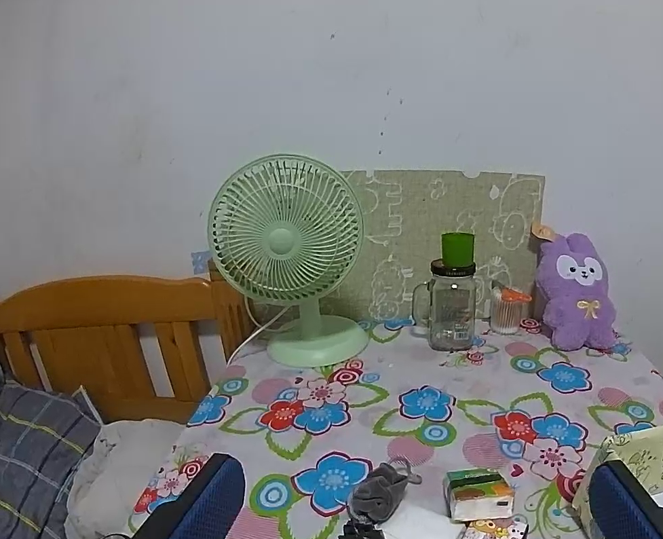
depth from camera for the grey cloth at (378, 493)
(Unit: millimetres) Somewhere near 311 mm.
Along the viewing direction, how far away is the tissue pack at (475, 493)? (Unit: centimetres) Depth: 29.7 cm.
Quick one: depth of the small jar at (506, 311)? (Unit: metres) 0.677 m from the camera.
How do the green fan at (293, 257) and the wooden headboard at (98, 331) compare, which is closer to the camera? That's the green fan.
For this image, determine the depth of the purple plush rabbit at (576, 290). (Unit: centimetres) Roughly 61.1 cm from the viewpoint.
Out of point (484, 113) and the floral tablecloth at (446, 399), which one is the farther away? Probably point (484, 113).
